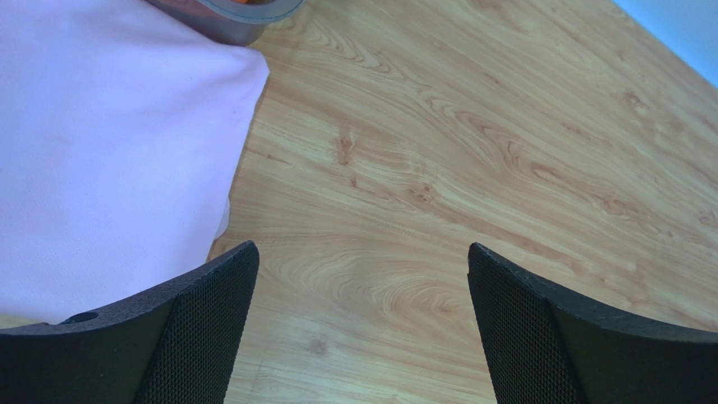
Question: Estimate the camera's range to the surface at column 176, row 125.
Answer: Around 0.240m.

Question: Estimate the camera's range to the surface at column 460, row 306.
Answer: Around 0.353m.

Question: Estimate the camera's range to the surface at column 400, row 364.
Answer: Around 0.317m.

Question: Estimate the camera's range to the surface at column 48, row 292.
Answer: Around 0.202m.

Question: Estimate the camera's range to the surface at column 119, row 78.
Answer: Around 0.234m.

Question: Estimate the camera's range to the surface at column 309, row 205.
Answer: Around 0.306m.

